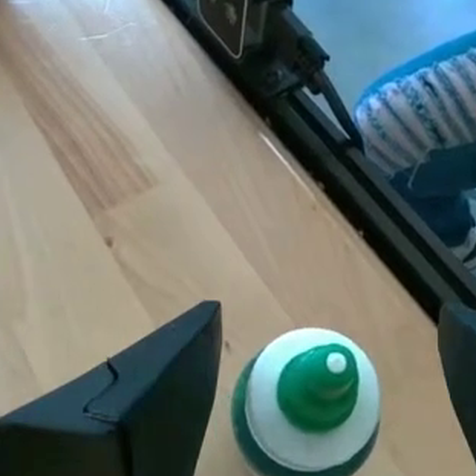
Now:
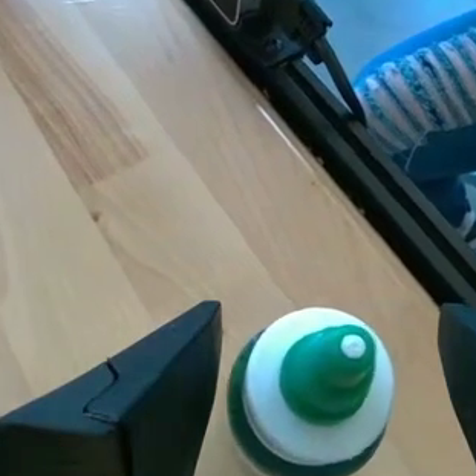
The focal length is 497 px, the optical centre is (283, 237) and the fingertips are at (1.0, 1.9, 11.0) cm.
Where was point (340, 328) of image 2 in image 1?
[327, 347]
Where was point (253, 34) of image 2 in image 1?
[255, 66]
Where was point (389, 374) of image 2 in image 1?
[375, 386]
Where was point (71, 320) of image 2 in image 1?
[85, 339]
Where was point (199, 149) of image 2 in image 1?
[206, 176]
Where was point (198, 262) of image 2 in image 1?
[205, 284]
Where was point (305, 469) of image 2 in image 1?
[301, 474]
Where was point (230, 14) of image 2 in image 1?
[234, 48]
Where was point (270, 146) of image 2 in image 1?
[272, 172]
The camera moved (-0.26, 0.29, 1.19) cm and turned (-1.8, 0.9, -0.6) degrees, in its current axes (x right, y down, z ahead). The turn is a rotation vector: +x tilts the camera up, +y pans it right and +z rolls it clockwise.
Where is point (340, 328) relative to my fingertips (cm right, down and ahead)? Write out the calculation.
In image 1: (327, 347)
Lens distortion: small
Without the rotation = (327, 347) rotated by (1.8, -0.9, 0.6) degrees = (318, 331)
Parallax in x = 318 − 340 = -22 px
Pixels from centre = 318 − 283 = 35 px
Depth = (focal length × move right − pixels from centre × move ahead) / parallax = (497 × (-0.26) − 35 × 1.19) / (-22) = (-129.22 − 41.65) / (-22) = -170.87 / (-22) = 7.8 cm
Right of the camera = (x − centre x) × depth / focal length = (340 − 283) × 7.8 / 497 = 0.9 cm
Down from the camera = (y − centre y) × depth / focal length = (328 − 237) × 7.8 / 497 = 1.4 cm
Offset = (right, down, depth) − fingertips = (0.9, 1.4, 7.8) − (1.0, 1.9, 11.0) = (-0.1, -0.5, -3.2) cm
Would the fingertips close on that exact spot? maybe
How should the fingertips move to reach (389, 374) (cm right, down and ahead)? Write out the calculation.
In image 1: (375, 386)
Lens distortion: small
Without the rotation = (375, 386) rotated by (1.8, -0.9, 0.6) degrees = (365, 370)
Parallax in x = 365 − 389 = -24 px
Pixels from centre = 365 − 283 = 82 px
Depth = (focal length × move right − pixels from centre × move ahead) / parallax = (497 × (-0.26) − 82 × 1.19) / (-24) = (-129.22 − 97.58) / (-24) = -226.8 / (-24) = 9.5 cm
Right of the camera = (x − centre x) × depth / focal length = (389 − 283) × 9.5 / 497 = 2.0 cm
Down from the camera = (y − centre y) × depth / focal length = (374 − 237) × 9.5 / 497 = 2.6 cm
Offset = (right, down, depth) − fingertips = (2.0, 2.6, 9.5) − (1.0, 1.9, 11.0) = (1.0, 0.7, -1.5) cm
Would the fingertips close on that exact spot? yes
